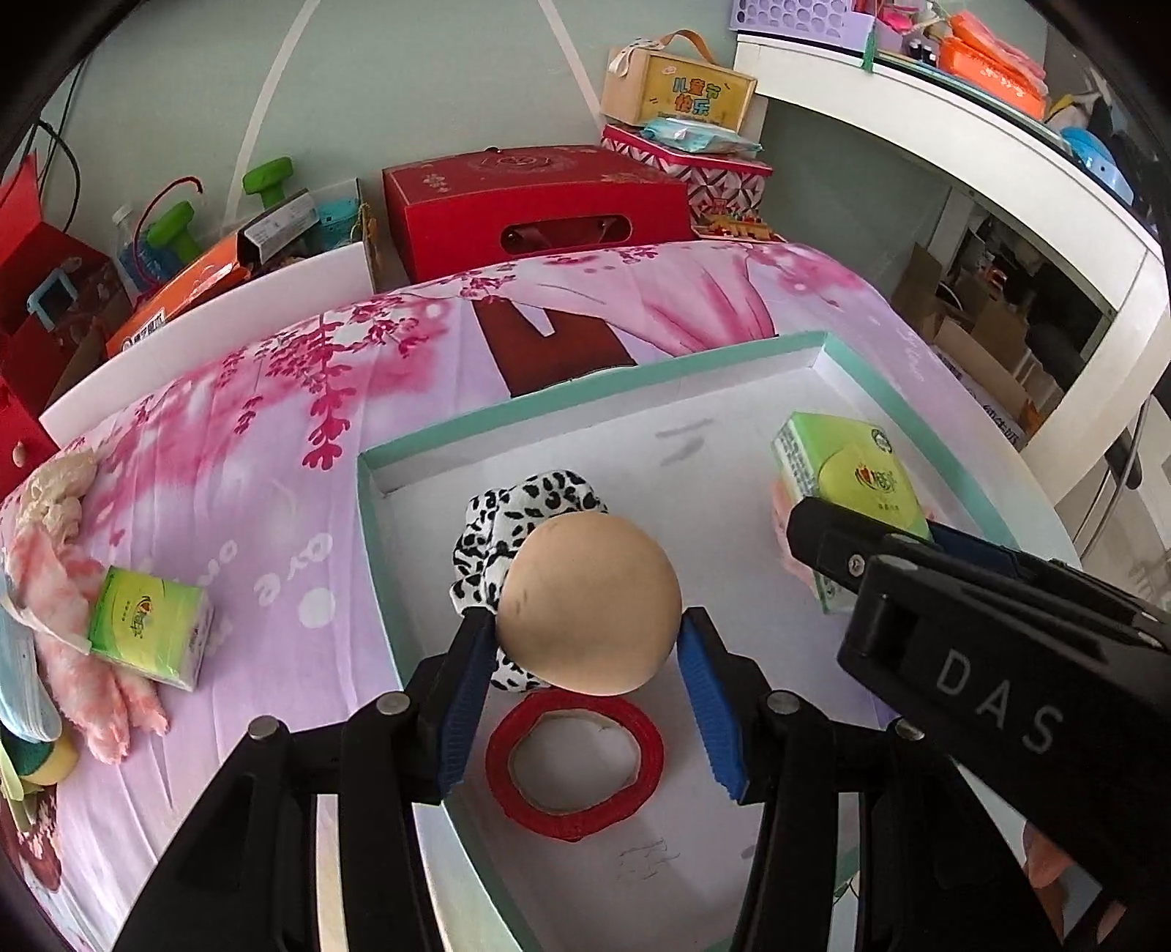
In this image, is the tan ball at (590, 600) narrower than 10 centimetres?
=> Yes.
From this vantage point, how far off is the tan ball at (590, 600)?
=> 0.109 metres.
